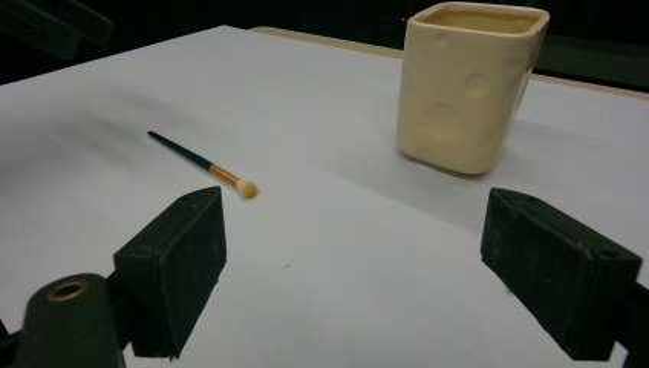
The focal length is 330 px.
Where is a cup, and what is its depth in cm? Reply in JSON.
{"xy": [472, 48], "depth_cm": 20.5}
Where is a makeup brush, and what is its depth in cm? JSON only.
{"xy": [244, 186], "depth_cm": 25.3}
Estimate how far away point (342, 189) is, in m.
0.260
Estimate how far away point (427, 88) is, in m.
0.237
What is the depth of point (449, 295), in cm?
18.3
